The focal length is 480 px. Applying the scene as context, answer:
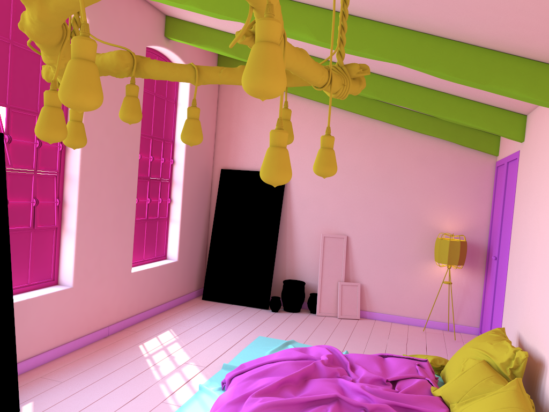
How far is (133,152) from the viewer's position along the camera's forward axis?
19.5ft

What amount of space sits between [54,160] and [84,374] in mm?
2192

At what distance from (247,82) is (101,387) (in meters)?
4.09

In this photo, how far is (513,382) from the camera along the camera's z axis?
11.2ft

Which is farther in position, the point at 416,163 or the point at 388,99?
the point at 416,163

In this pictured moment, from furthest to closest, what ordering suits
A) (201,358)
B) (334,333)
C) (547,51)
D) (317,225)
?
(317,225), (334,333), (201,358), (547,51)

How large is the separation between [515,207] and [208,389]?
3.81 meters

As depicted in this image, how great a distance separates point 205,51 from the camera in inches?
298

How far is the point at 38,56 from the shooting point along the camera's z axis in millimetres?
4657

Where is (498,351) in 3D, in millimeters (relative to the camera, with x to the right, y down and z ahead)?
(1835, 1141, 3889)

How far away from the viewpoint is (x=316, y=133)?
771cm

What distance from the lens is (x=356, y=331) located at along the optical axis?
6777mm

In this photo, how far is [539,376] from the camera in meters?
3.77

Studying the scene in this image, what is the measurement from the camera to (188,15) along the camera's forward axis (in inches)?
232

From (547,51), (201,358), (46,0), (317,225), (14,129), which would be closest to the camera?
(46,0)

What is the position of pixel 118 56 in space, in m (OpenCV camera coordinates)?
(-0.69, -0.69, 2.11)

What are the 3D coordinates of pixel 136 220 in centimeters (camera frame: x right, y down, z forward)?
(-189, 13, 651)

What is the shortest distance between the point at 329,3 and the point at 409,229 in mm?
4361

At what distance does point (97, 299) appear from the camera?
5524 millimetres

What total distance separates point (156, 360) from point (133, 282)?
4.66 ft

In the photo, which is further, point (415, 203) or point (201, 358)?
point (415, 203)

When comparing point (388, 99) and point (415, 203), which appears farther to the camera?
point (415, 203)

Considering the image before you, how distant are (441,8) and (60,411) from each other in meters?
4.15
